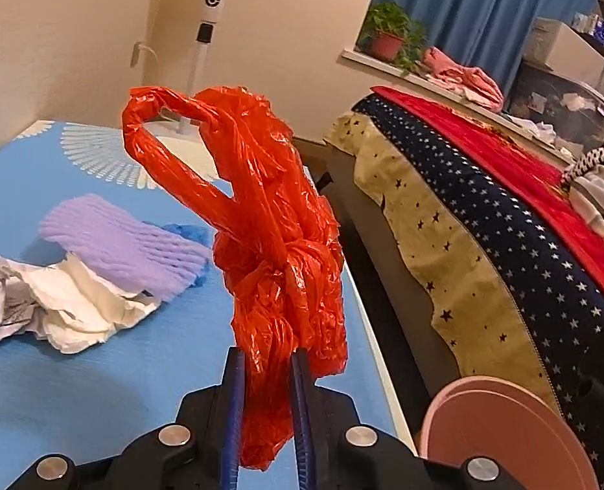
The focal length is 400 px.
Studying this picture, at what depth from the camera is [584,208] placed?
0.59 meters

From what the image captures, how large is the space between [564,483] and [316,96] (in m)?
1.54

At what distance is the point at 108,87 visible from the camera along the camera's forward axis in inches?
36.10

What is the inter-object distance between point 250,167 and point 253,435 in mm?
85

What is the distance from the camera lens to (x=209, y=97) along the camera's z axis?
0.12 m

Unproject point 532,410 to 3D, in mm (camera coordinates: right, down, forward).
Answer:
(265, 182, 370)

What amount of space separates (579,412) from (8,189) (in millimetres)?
682

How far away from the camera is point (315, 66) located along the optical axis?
1.48 m

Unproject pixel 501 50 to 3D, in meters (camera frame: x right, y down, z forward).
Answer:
(1.276, -1.226, 2.087)

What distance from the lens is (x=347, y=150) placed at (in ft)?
3.75

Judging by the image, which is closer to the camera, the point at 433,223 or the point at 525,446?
the point at 525,446

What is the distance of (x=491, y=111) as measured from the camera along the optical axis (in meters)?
1.69

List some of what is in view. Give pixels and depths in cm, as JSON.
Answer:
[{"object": "orange-red plastic bag", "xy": [276, 238], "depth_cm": 12.9}]

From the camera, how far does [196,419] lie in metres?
0.08

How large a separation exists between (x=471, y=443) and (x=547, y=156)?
1.99 m

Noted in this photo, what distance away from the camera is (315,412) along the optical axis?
0.282 feet

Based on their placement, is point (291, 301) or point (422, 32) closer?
point (291, 301)

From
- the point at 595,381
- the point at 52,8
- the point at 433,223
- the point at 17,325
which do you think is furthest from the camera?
the point at 433,223
